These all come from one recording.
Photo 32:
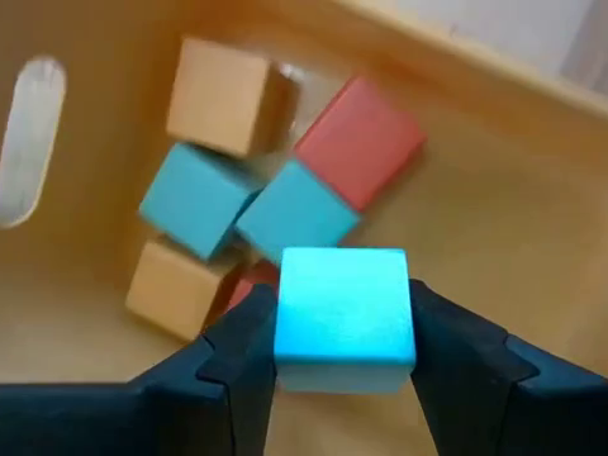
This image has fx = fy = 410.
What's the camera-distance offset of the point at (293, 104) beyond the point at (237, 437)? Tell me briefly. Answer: About 0.094m.
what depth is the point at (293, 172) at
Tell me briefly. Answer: Maybe 0.135m.
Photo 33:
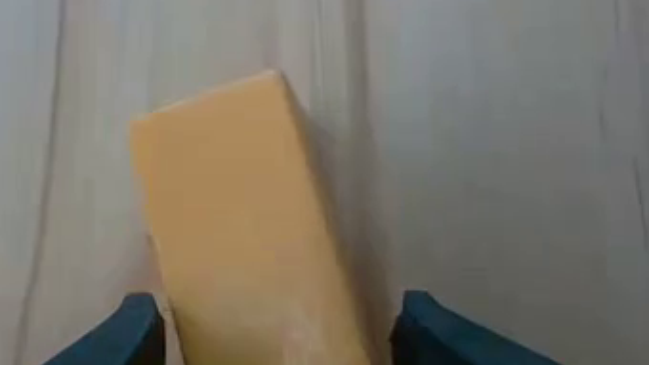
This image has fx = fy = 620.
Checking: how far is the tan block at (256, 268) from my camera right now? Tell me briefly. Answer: About 0.100m.
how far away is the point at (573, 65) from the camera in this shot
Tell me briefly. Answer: It's 0.133m away.
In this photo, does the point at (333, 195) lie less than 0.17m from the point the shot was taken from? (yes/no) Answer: Yes
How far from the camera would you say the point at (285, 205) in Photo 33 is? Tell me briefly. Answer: I'd say 0.102m.
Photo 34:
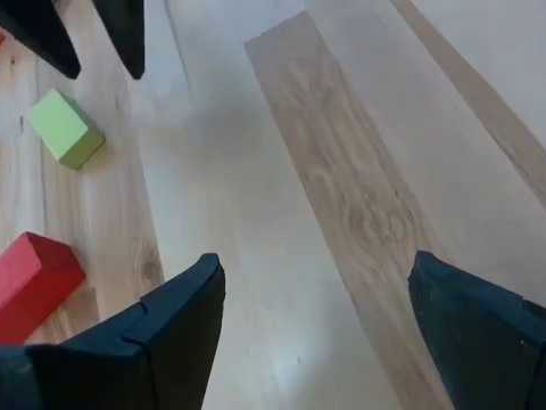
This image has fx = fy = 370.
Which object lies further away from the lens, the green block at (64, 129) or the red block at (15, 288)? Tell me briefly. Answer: The farther one is the green block.
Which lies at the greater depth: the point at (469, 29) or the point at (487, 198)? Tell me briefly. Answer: That's the point at (469, 29).
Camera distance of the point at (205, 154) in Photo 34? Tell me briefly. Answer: Roughly 0.218m.
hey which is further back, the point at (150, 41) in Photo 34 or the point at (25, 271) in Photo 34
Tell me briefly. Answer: The point at (150, 41) in Photo 34 is deeper.
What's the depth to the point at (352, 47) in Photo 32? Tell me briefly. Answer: Depth: 0.144m.
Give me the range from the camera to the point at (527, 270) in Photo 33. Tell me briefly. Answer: About 0.126m.
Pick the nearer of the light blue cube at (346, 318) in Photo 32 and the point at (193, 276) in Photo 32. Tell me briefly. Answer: That's the light blue cube at (346, 318) in Photo 32.
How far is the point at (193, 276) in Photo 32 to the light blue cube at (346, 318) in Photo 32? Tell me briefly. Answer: It comes to 0.079m.
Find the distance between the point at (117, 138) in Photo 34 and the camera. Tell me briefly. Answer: Estimated at 0.246m.
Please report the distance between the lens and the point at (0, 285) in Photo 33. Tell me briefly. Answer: Approximately 0.133m.
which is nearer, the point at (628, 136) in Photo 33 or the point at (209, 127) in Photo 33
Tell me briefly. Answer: The point at (209, 127) in Photo 33.
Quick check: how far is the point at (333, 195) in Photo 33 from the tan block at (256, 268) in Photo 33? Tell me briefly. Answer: I'd say 0.035m.
